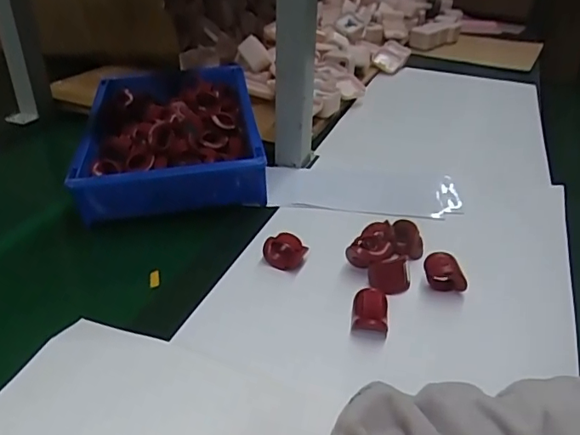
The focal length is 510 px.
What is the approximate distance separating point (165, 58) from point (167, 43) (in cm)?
3.2

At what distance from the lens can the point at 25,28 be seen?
0.775 meters

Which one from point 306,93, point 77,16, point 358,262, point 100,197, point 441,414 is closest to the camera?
point 441,414

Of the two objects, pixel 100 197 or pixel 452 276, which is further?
pixel 100 197

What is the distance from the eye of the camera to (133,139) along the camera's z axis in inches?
24.46

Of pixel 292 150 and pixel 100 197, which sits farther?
pixel 292 150

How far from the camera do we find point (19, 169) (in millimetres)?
940

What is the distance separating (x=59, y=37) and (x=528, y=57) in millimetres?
1051

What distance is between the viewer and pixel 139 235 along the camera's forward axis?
60.7 centimetres

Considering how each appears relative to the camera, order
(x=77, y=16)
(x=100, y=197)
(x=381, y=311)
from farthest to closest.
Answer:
(x=77, y=16), (x=100, y=197), (x=381, y=311)

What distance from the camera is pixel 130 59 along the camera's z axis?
1.028 m

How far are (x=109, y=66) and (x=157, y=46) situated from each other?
14.2 cm

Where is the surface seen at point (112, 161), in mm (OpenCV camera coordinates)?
(-208, -66, 601)

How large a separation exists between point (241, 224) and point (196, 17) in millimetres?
611

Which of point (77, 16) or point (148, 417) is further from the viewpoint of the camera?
point (77, 16)

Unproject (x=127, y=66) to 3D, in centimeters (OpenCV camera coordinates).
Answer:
(-33.0, -30.6, 103.7)

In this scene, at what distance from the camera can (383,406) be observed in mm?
281

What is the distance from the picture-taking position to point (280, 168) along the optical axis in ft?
2.193

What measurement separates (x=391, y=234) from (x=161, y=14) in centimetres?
66.2

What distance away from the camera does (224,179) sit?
0.559 metres

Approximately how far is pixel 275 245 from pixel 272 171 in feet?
0.656

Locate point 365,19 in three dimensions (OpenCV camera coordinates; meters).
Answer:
(0.168, -0.441, 1.143)

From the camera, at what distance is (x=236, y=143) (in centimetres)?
65.0
